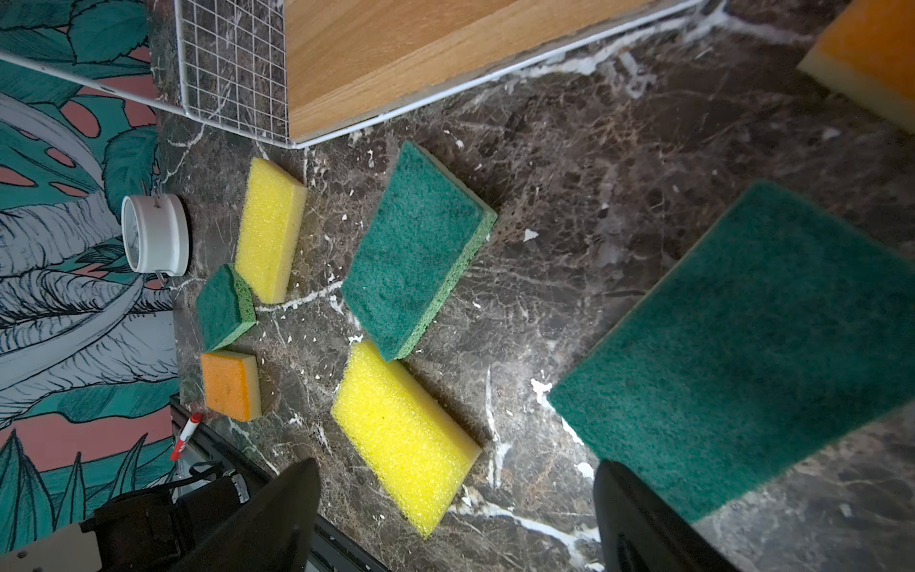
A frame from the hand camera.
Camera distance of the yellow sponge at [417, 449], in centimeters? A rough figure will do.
Its depth is about 21 centimeters.
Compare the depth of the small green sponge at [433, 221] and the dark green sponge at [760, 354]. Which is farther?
The small green sponge.
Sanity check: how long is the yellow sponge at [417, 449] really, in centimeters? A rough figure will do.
I'd say 11 centimeters.
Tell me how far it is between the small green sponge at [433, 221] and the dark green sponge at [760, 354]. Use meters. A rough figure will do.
It's about 0.15 meters.
